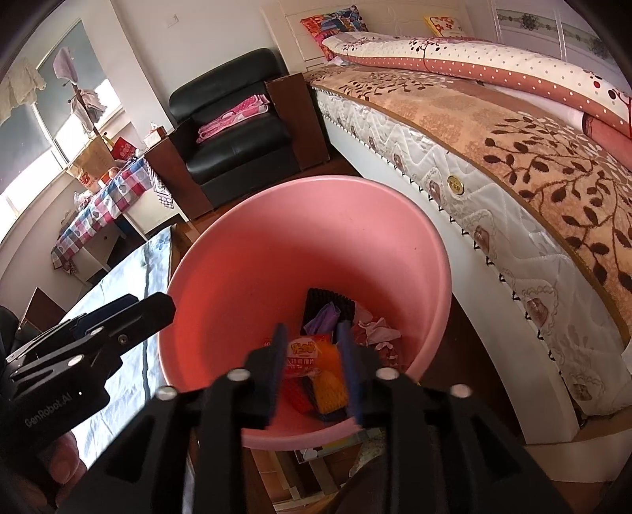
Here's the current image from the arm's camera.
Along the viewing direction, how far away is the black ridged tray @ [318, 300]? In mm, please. 335 mm
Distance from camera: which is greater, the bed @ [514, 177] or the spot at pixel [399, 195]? the bed @ [514, 177]
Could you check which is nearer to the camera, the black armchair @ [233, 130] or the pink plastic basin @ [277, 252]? the pink plastic basin
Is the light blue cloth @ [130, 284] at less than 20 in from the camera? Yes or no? yes
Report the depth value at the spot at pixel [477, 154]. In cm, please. 25.9 cm
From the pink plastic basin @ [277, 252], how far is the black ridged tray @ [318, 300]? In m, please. 0.097 m
